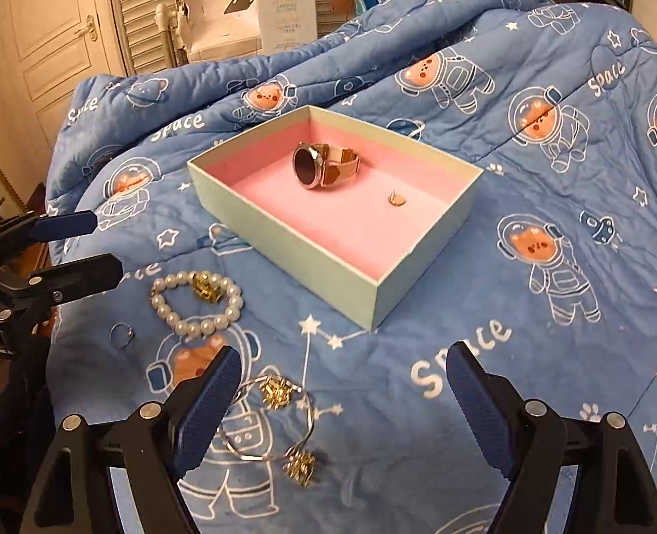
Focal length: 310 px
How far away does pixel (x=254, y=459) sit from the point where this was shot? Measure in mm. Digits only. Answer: 136
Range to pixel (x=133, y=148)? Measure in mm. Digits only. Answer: 300
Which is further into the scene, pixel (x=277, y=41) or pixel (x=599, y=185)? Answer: pixel (x=277, y=41)
